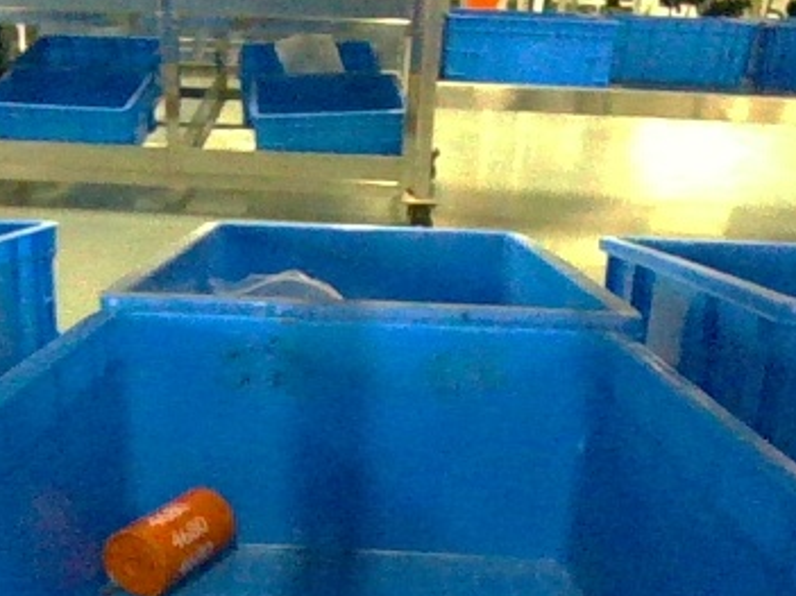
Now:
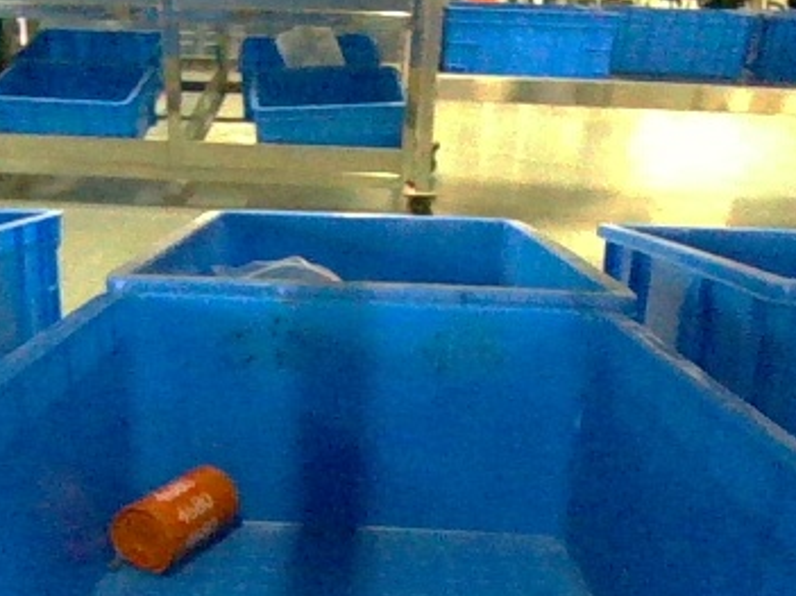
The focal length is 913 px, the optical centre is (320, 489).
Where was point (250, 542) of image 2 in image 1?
[247, 566]
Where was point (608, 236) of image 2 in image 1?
[611, 250]
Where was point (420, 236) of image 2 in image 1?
[421, 250]
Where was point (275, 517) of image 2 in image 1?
[272, 540]
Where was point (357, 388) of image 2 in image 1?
[355, 409]
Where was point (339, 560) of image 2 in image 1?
[336, 586]
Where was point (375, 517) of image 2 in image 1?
[375, 541]
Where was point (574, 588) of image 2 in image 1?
out of view
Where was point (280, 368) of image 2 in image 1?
[277, 388]
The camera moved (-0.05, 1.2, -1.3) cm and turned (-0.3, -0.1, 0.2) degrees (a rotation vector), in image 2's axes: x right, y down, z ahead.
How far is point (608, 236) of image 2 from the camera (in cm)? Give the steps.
Same point in image 1: (611, 250)
Lens distortion: small
Without the rotation = (611, 250) rotated by (0.3, 0.1, -0.2) degrees = (612, 244)
Disparity in y = 244 − 236 = 8 px, too small to triangulate
Estimated depth ≈ 97.9 cm
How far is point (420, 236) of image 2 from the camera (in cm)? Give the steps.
Same point in image 1: (421, 250)
Lens distortion: small
Without the rotation = (421, 250) rotated by (0.3, 0.1, -0.2) degrees = (422, 244)
Disparity in y = 244 − 236 = 8 px, too small to triangulate
Estimated depth ≈ 101.2 cm
